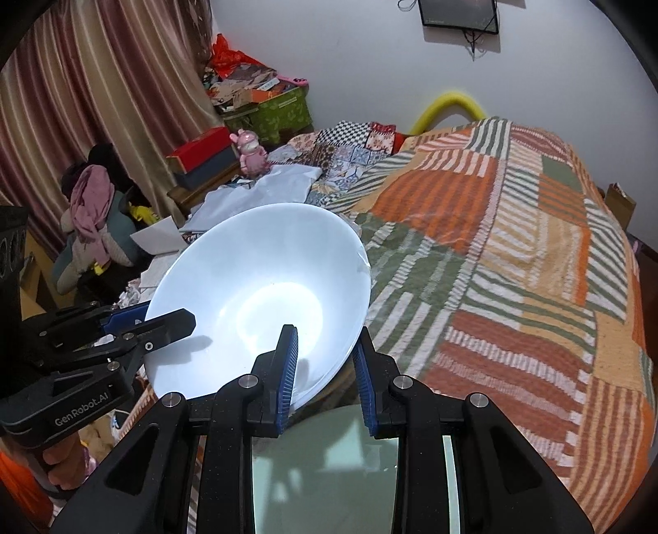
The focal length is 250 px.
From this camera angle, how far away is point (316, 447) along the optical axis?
0.549ft

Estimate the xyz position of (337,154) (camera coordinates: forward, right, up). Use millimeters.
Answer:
(918, 59, 463)

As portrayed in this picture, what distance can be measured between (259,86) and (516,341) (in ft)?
6.125

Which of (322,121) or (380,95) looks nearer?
(380,95)

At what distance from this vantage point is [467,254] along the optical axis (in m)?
0.314

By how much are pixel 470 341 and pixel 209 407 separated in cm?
23.4

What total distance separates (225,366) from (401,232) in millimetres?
294

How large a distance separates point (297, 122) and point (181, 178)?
92.2 cm

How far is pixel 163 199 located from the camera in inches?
53.72

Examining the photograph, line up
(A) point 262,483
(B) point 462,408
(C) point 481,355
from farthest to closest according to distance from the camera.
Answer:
(C) point 481,355, (A) point 262,483, (B) point 462,408

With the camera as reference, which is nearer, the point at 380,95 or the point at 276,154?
the point at 276,154

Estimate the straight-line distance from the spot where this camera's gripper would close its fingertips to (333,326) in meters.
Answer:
0.016

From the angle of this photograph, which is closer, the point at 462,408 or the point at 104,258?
the point at 462,408

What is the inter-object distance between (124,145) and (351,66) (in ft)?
4.784

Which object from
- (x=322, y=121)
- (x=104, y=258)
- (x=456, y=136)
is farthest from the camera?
(x=322, y=121)

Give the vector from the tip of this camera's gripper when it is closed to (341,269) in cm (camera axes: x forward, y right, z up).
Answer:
(1.4, 1.0, 3.8)

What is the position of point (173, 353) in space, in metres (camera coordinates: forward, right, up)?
(0.139, -0.097, -0.053)

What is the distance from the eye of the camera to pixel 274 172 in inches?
35.90

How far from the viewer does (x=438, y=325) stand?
235 mm

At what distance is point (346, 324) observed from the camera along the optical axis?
0.417 ft

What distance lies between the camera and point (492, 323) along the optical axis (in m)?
0.222

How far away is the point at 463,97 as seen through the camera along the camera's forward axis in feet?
3.227

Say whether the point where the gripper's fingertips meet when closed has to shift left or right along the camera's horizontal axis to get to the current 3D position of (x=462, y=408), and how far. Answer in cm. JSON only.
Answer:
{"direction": "right", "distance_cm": 4.5}

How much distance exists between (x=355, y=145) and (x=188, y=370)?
967 mm

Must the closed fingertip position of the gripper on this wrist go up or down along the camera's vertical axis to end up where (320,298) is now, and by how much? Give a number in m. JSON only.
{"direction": "up", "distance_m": 0.020}

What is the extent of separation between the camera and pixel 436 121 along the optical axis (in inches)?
46.82

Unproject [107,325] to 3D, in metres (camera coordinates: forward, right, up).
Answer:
(0.120, -0.141, -0.035)
